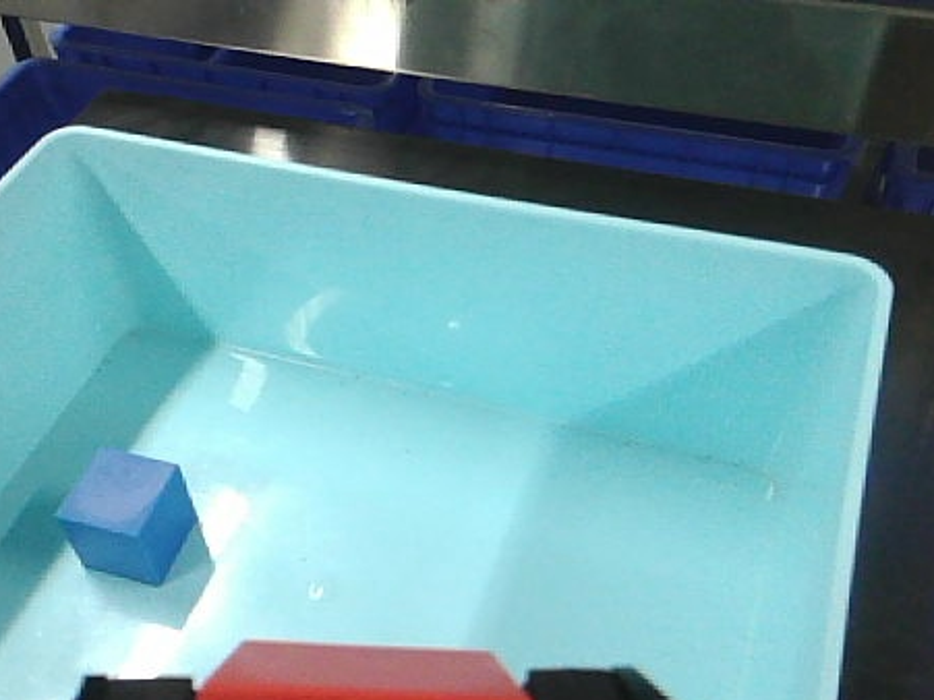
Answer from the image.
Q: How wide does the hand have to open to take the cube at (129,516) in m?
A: 0.045 metres
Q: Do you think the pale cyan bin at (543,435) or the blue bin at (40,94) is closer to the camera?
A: the pale cyan bin
